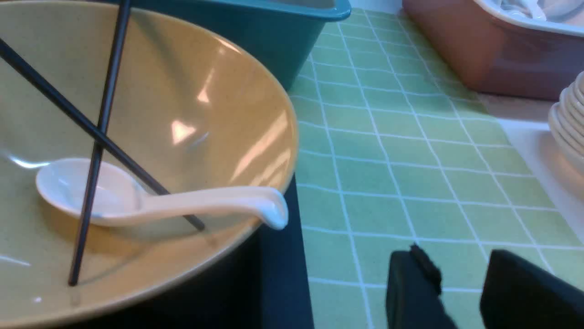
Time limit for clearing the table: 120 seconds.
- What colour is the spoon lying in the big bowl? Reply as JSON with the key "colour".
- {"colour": "white"}
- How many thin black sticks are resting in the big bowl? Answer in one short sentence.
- There are two thin black sticks in the bowl.
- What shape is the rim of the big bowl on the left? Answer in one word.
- Round
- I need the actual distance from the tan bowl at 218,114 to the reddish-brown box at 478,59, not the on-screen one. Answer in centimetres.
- Roughly 31.1 centimetres
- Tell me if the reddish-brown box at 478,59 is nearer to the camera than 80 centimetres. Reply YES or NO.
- YES
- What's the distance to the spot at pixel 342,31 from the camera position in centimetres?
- Roughly 52.5 centimetres
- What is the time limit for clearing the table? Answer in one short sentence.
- The time limit is 120 seconds.
